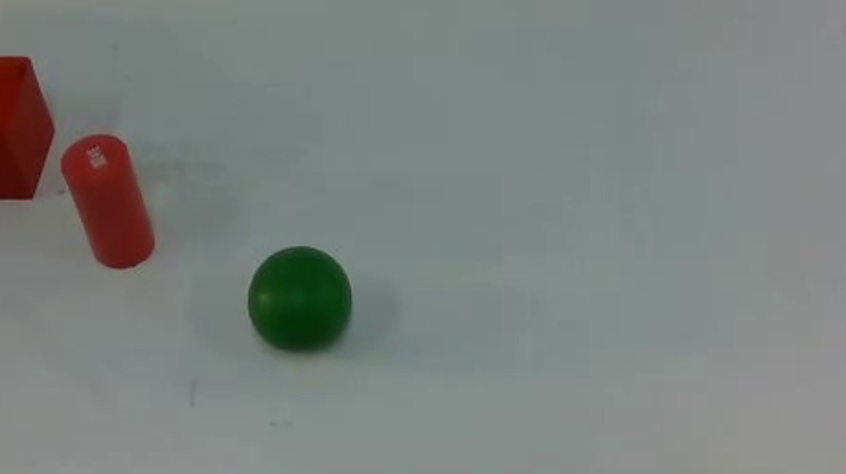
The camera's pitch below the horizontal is 49°.
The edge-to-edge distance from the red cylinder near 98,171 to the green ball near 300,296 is 66 millimeters.
